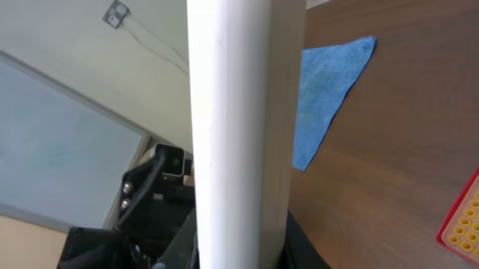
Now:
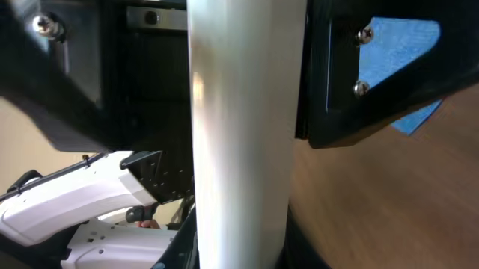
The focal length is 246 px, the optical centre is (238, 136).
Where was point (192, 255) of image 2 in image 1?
on the gripper
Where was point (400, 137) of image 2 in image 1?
[296, 175]
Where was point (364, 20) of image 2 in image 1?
moved
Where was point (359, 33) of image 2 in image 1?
moved
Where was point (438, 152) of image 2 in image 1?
[320, 183]
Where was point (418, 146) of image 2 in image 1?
[308, 181]
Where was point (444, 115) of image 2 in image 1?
[320, 156]
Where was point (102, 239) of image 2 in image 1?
out of view
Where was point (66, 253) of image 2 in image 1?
out of view
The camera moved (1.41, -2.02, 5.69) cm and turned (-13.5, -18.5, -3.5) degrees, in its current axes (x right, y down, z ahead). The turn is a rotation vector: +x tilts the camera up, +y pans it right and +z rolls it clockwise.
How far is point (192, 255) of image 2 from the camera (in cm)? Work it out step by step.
Match in image 1: it moves with the camera, so can't triangulate
Estimated depth ≈ 7.2 cm
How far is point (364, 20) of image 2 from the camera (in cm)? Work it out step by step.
Match in image 1: it moved, so can't triangulate
Estimated depth ≈ 9.1 cm
